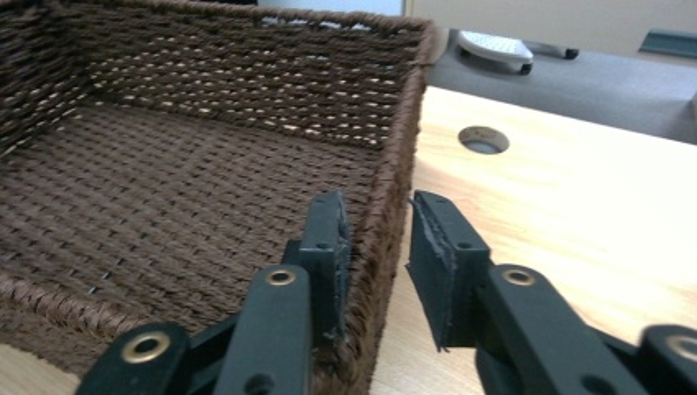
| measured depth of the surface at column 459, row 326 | 7.9 centimeters |
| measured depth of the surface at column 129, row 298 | 22.0 centimeters |
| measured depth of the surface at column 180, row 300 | 21.8 centimeters |
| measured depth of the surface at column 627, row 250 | 25.3 centimeters |
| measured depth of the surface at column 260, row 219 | 26.6 centimeters |
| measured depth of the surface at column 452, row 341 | 8.0 centimeters |
